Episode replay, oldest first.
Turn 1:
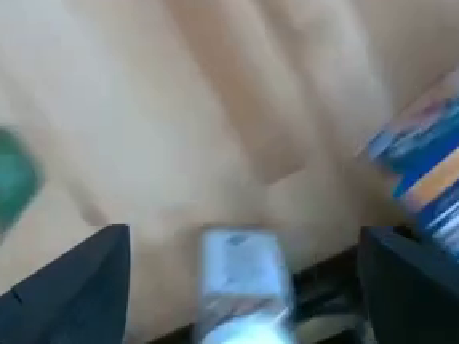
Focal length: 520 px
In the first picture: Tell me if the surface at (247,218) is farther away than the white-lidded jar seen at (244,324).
Yes

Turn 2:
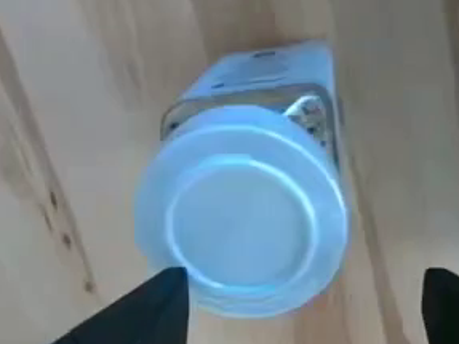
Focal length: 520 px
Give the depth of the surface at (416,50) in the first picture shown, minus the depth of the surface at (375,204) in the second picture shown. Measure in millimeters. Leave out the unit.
75

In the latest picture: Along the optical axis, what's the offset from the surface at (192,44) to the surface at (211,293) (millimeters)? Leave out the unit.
-93

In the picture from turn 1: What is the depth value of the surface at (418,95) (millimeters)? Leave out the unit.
296

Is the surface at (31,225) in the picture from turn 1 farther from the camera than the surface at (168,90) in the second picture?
Yes

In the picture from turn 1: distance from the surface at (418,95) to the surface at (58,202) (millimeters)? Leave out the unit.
218

